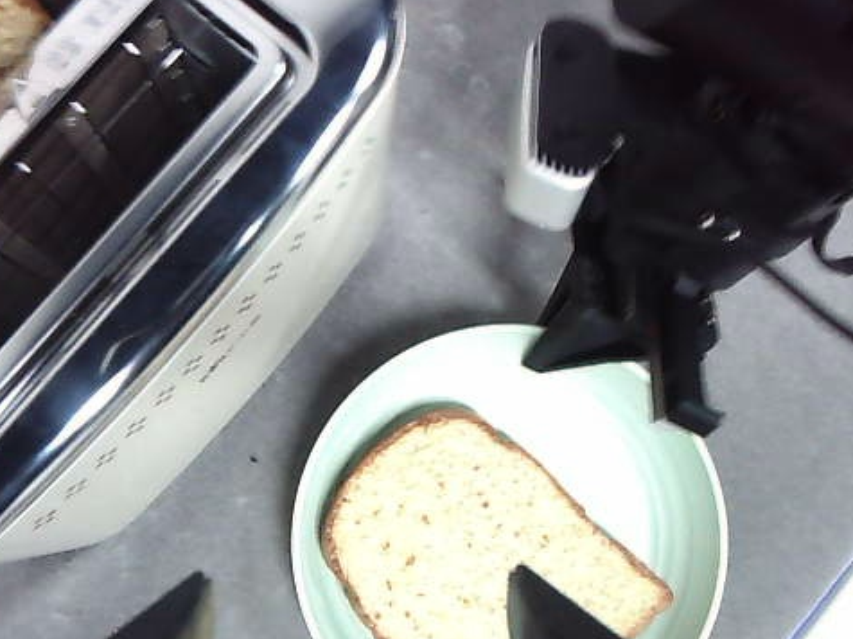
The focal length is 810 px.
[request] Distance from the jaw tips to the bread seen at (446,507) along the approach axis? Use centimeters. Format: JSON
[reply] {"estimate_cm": 22.5}
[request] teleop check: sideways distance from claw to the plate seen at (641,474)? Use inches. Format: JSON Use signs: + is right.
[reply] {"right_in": 5.4}
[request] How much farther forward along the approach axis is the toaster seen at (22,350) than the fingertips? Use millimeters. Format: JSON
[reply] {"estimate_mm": 115}
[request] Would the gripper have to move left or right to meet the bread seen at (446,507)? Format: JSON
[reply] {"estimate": "right"}
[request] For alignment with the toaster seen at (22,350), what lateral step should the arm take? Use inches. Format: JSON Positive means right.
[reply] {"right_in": -3.8}
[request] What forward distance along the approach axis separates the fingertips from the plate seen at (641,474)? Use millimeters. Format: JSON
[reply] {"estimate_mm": 257}
